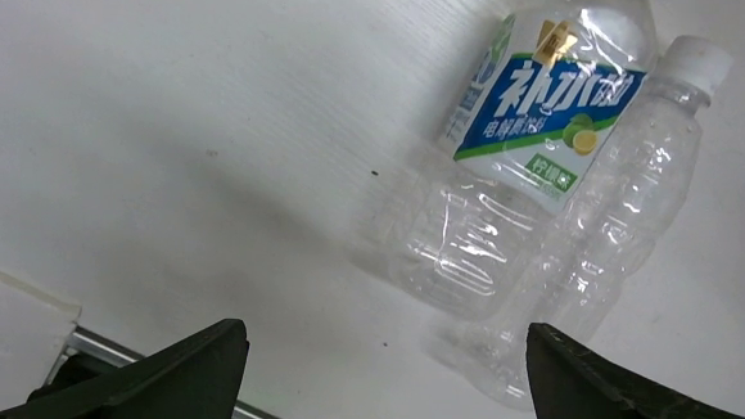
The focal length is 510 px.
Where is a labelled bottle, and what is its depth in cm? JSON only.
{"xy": [567, 62], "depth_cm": 20.8}
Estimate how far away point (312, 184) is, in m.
0.279
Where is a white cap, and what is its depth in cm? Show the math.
Position in the image: (695, 59)
Opposite edges: (667, 52), (726, 74)
Apparent span = sqrt((726 - 667)^2 + (74 - 52)^2) = 63 px
Real span ≈ 2.9 cm
Distance from the camera = focal length * real span / apparent span = 510 * 2.9 / 63 = 23.5 cm
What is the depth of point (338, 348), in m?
0.324
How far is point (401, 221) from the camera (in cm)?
29.4
